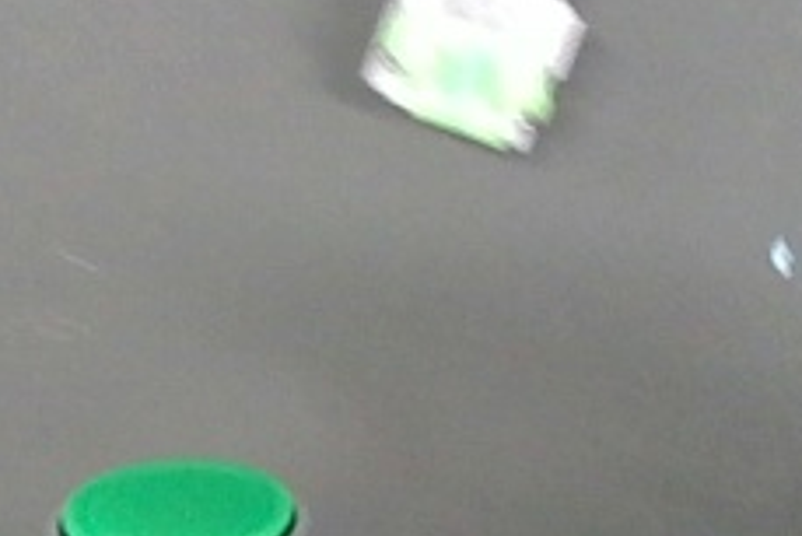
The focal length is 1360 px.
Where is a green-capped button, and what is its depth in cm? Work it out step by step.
Pixel: (169, 520)
Edges: (61, 518), (292, 518)
Apparent span = 292 − 61 = 231 px
Actual span ≈ 2.4 cm
Distance from the camera = focal length × actual span ÷ apparent span = 1360 × 2.4 ÷ 231 = 14.1 cm
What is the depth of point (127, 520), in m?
0.137
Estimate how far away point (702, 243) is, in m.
0.338
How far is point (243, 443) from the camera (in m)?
0.363
